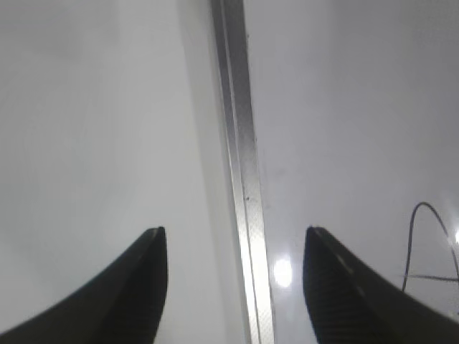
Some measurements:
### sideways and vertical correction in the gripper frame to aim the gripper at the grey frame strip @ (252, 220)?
Move 1.2 centimetres right and 4.7 centimetres down.

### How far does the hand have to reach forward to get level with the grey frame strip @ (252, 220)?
About 10.7 centimetres.

